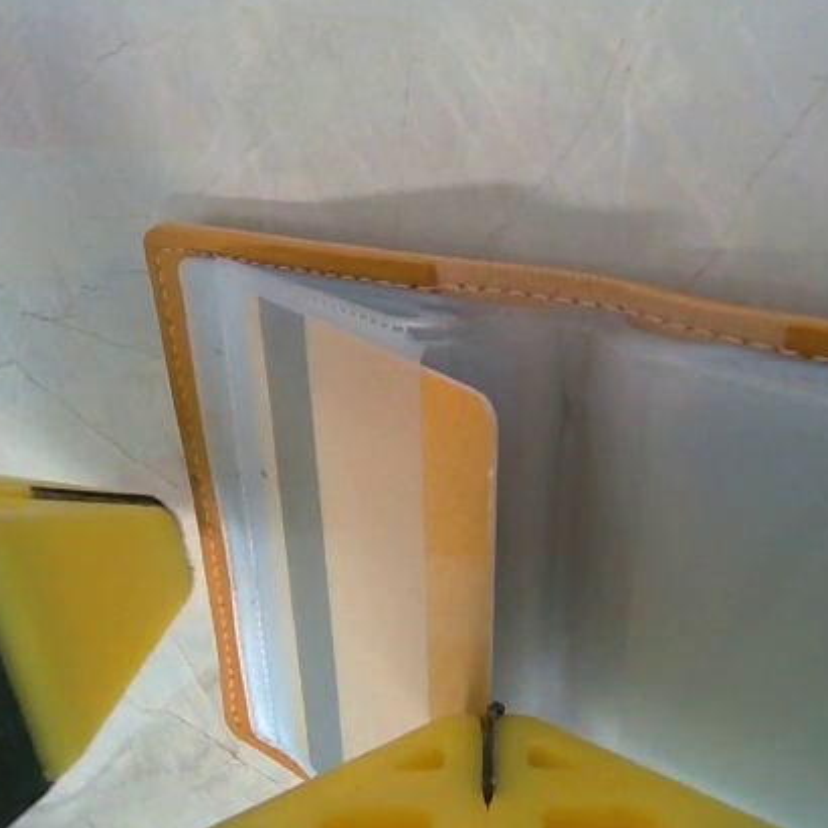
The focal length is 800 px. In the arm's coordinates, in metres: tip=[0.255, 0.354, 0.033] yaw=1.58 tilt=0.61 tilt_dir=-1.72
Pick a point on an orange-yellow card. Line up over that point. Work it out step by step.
Orange-yellow card: pixel (374, 540)
Going straight down, the gripper lands at: (551, 694)
Offset right in the image ≈ -0.023 m
Offset up in the image ≈ 0.018 m
Image right, in the arm's axes = (cos(yaw), sin(yaw)) = (cos(1.58), sin(1.58)) = (-0.009, 1.000)
Image up, in the arm's axes = (-sin(yaw), cos(yaw)) = (-1.000, -0.009)
Move = offset right × image right + offset up × image up = -0.023 × (-0.009, 1.000) + 0.018 × (-1.000, -0.009) = (-0.018, -0.023) m
Target = tip + move = (0.255, 0.354) + (-0.018, -0.023) = (0.237, 0.331) m
Length of the move = √((-0.018)² + (-0.023)²) = 0.029 m
Lined up before the move (within 0.02 m)? 0.029 ≥ 0.02, so no
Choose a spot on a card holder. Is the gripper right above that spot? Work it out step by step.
Card holder: pixel (808, 580)
Going straight down, the gripper lands at: (551, 694)
Offset right in the image ≈ 0.029 m
Offset up in the image ≈ 0.025 m
Image right, in the arm's axes = (cos(yaw), sin(yaw)) = (cos(1.58), sin(1.58)) = (-0.009, 1.000)
Image up, in the arm's axes = (-sin(yaw), cos(yaw)) = (-1.000, -0.009)
Move = offset right × image right + offset up × image up = 0.029 × (-0.009, 1.000) + 0.025 × (-1.000, -0.009) = (-0.025, 0.029) m
Target = tip + move = (0.255, 0.354) + (-0.025, 0.029) = (0.230, 0.383) m
Length of the move = √((-0.025)² + 0.029²) = 0.038 m
Lined up (within 0.02 m)? 0.038 ≥ 0.02, so no
